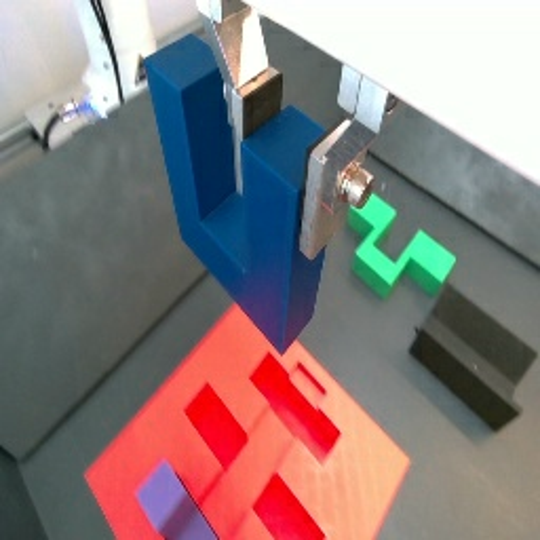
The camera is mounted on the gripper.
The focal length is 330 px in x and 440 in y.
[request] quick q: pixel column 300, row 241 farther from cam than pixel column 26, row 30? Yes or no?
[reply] no
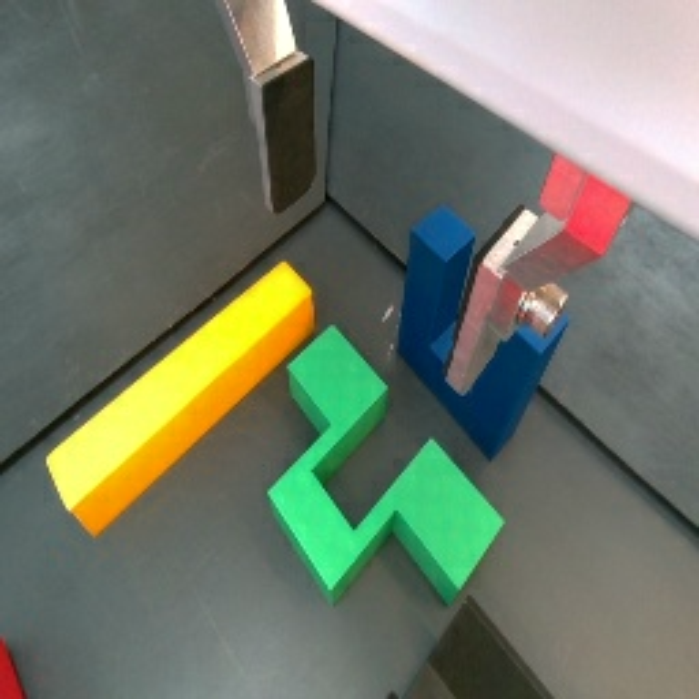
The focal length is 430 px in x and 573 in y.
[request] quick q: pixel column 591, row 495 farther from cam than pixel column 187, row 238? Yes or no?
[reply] no
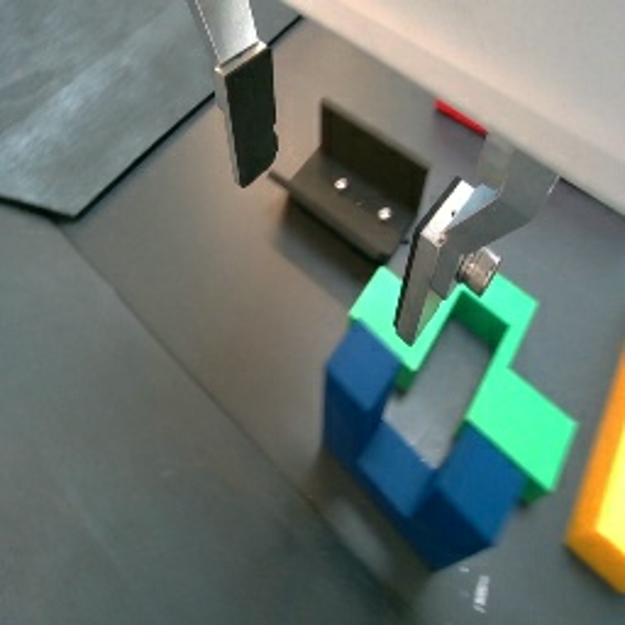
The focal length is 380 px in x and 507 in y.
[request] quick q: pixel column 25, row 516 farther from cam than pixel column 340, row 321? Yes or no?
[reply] no
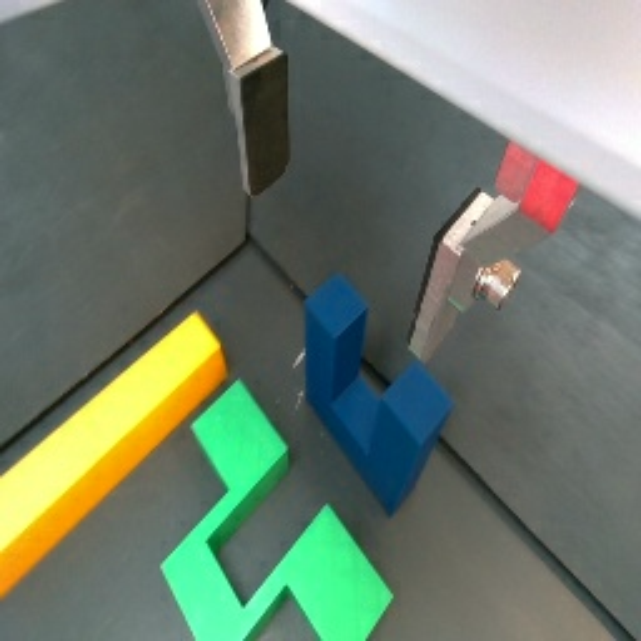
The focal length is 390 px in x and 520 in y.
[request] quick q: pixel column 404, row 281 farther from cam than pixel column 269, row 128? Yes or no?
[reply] yes
